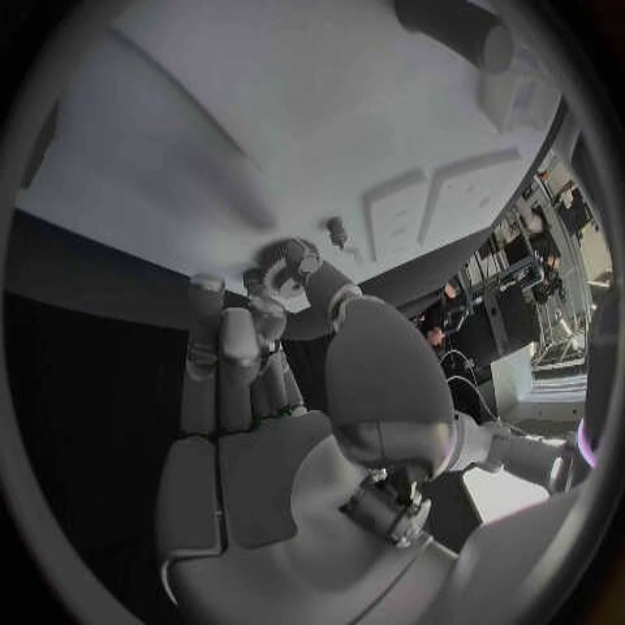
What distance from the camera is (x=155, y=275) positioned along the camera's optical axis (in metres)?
0.125

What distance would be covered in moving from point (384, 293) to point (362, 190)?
1.059 feet

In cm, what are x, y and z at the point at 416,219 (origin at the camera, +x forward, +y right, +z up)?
(14.7, 10.9, 7.4)

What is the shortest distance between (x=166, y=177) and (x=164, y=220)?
2.9cm

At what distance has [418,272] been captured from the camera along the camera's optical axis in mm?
326

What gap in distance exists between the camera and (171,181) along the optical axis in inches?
2.59

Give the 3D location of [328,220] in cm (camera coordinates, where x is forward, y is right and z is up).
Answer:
(13.5, 1.7, 5.9)

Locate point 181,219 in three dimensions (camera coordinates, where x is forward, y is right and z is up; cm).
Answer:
(8.9, -8.0, 4.7)

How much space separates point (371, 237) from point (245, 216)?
0.123 metres

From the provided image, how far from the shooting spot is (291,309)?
309mm

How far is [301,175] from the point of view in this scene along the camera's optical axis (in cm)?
9.1

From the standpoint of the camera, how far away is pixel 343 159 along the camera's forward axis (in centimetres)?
8.6

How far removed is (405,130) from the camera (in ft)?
0.225

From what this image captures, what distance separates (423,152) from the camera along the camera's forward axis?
0.081m

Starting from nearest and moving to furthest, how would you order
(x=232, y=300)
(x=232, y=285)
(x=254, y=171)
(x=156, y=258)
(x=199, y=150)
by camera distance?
(x=199, y=150), (x=254, y=171), (x=156, y=258), (x=232, y=285), (x=232, y=300)

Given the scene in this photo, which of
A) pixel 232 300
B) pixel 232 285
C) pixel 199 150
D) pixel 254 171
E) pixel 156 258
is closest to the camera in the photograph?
pixel 199 150

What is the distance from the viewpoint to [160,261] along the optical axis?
4.32 inches

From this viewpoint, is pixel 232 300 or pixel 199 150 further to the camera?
pixel 232 300

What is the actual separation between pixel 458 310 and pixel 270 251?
127.7 cm

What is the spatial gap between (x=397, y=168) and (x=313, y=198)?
0.062 meters

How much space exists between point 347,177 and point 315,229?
0.158 feet

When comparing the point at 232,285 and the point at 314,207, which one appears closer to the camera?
the point at 314,207
